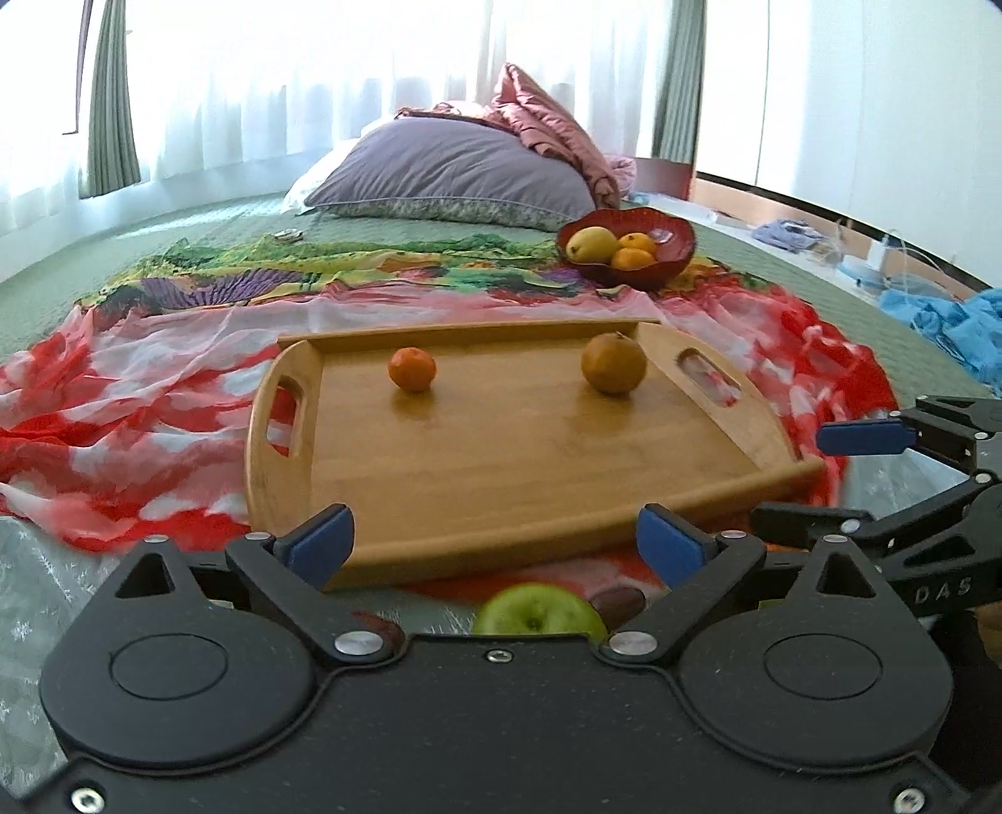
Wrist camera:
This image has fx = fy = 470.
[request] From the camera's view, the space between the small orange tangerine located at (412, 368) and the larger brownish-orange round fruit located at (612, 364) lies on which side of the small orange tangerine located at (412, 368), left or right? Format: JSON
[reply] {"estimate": "right"}
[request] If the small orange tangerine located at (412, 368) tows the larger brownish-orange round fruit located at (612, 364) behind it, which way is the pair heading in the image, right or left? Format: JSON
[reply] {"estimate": "left"}
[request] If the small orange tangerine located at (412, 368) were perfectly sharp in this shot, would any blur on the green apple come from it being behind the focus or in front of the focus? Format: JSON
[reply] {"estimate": "in front of the focus"}
